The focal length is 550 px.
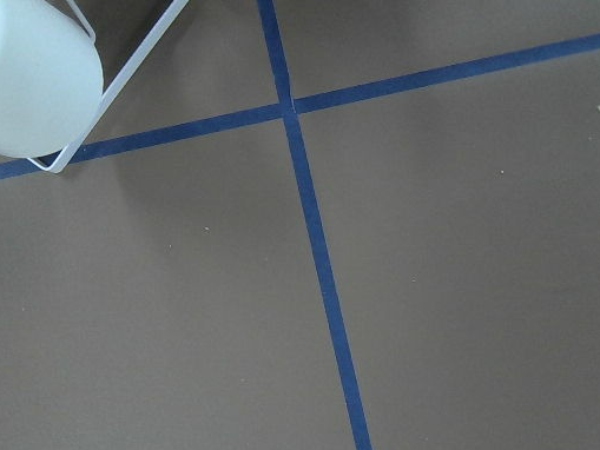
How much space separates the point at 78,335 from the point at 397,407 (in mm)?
212

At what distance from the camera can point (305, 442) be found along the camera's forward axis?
351 millimetres

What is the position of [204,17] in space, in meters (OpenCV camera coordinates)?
(-0.061, -0.133, 0.356)

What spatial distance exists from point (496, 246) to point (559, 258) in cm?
4.2

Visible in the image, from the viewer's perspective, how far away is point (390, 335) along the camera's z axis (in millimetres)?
354

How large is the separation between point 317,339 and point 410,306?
64 mm

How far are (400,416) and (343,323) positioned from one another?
0.071 meters

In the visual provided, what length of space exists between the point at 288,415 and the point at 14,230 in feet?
0.696

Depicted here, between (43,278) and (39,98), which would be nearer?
(39,98)

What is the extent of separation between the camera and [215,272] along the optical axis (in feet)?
1.156

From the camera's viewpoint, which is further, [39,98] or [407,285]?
[407,285]

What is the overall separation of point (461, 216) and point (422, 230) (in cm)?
2.7

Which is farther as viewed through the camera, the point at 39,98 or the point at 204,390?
the point at 204,390

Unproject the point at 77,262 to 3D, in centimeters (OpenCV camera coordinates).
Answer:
(-14.3, 2.4, 35.0)

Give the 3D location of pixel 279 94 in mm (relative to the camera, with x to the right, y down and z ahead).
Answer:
(-13, -84, 356)

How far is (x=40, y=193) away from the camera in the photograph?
35.1cm

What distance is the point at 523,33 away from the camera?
1.183ft

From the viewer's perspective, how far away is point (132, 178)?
0.352 meters

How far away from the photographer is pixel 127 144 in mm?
352

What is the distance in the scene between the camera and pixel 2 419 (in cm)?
34.7

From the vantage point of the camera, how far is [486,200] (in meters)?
0.358
